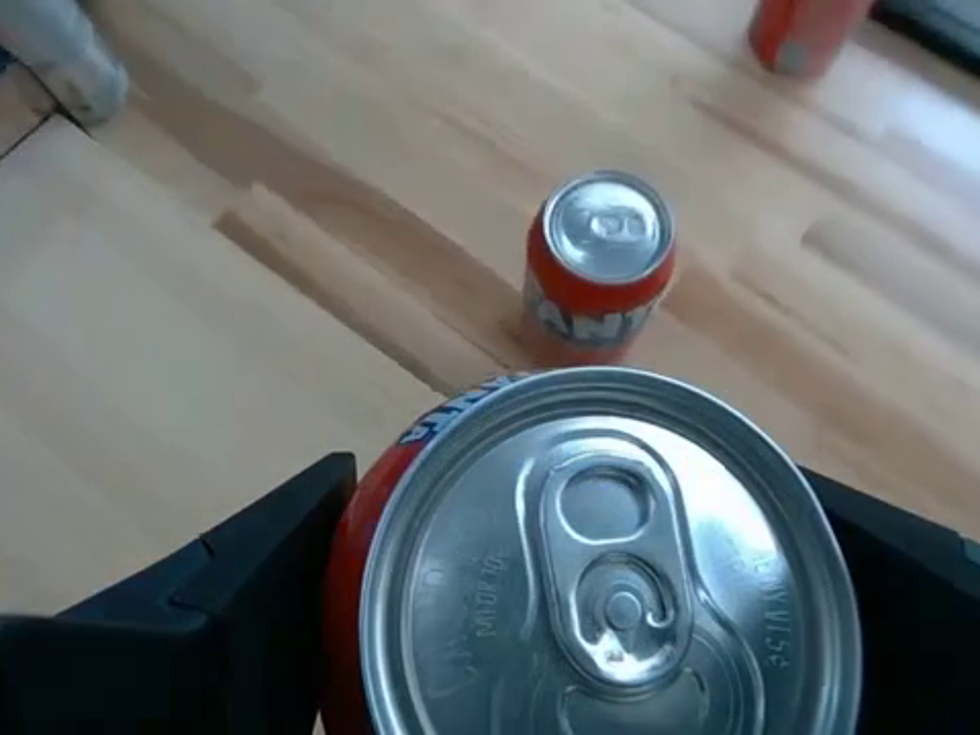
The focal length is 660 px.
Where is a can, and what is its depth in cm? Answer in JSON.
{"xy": [593, 589], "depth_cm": 6.7}
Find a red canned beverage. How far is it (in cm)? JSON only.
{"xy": [803, 54], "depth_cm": 42.8}
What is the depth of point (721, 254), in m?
0.410
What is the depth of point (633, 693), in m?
0.063
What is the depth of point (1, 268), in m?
0.242
